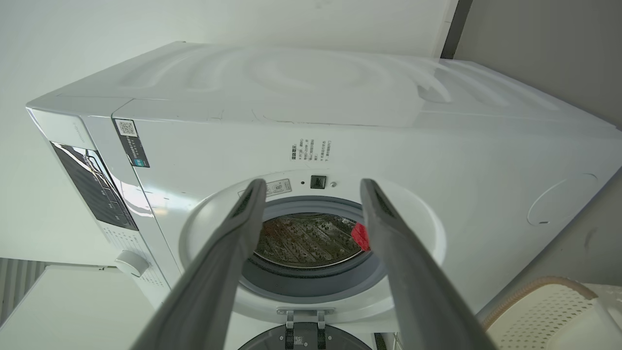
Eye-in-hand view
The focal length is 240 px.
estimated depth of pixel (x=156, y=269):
44.7 centimeters
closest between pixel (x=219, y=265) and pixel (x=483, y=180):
Pixel (x=219, y=265)
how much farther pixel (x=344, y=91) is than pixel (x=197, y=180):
5.7 centimeters
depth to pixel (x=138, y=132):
27.3 centimeters
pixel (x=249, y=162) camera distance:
29.9 centimeters
